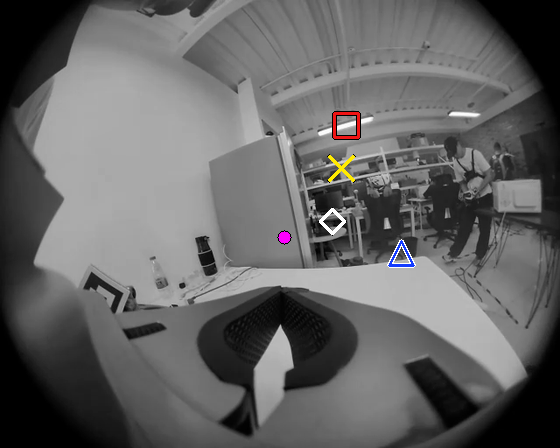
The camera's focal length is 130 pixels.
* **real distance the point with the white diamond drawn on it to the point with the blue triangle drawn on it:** 1.78 m.
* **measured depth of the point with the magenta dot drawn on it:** 0.73 m.
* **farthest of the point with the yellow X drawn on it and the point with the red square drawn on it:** The point with the yellow X drawn on it.
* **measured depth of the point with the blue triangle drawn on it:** 1.59 m.
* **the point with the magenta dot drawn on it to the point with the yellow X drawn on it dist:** 3.16 m.
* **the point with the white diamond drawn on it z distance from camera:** 3.21 m.
